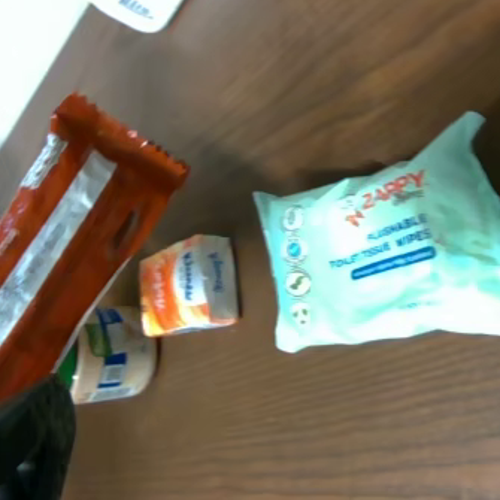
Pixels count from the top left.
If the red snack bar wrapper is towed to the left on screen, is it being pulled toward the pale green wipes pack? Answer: no
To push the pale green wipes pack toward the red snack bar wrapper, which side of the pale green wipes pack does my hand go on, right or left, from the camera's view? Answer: right
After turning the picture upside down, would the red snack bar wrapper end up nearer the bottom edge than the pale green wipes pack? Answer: yes
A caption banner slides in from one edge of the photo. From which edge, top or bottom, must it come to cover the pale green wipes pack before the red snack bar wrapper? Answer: bottom
